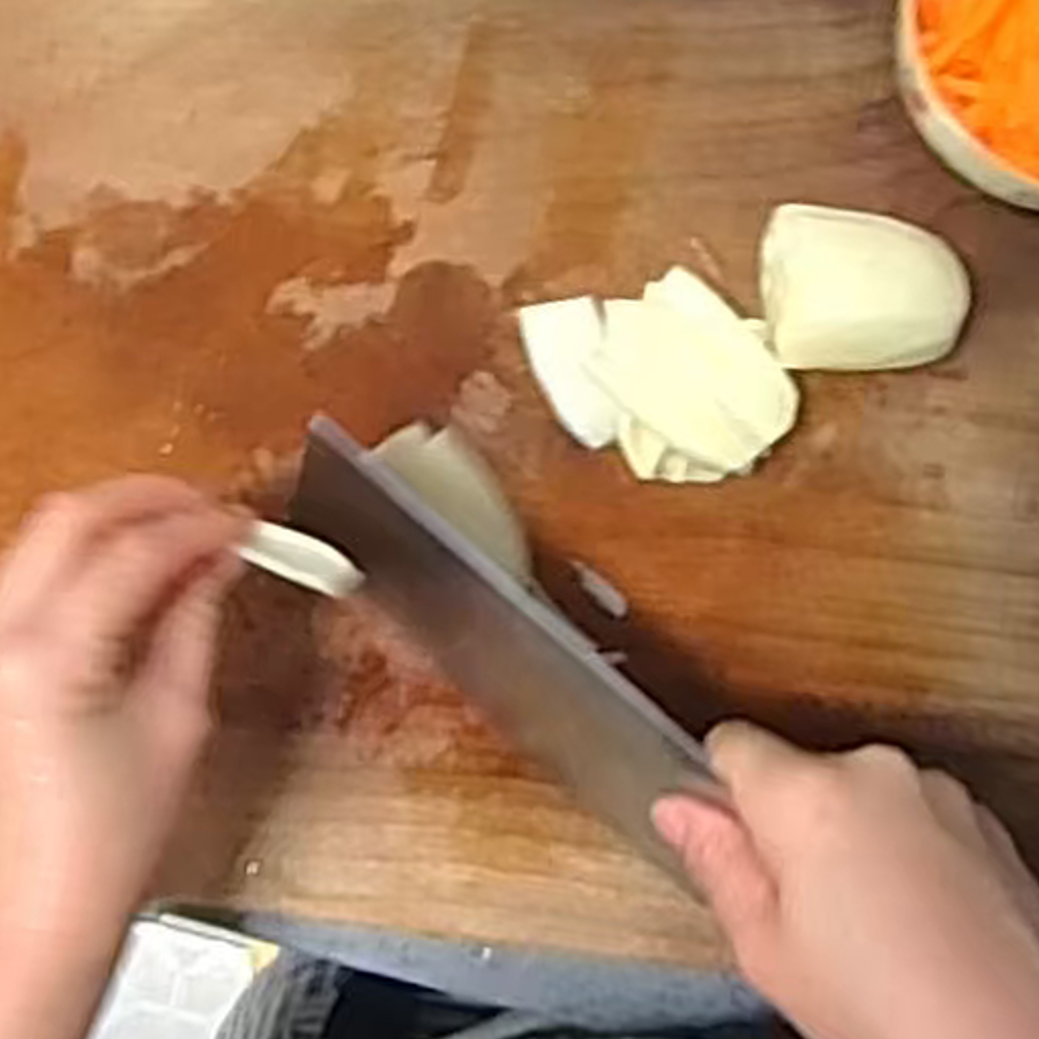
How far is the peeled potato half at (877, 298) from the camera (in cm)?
49.1
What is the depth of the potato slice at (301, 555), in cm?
41.7
